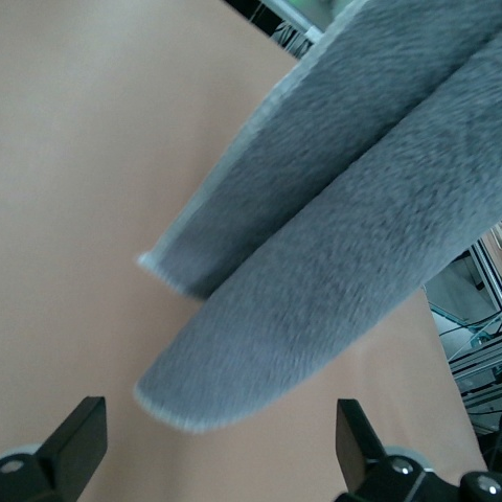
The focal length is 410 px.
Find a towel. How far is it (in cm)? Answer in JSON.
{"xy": [497, 128], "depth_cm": 12.1}
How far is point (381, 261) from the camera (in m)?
0.137
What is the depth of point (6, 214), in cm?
45.5
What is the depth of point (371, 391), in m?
0.666
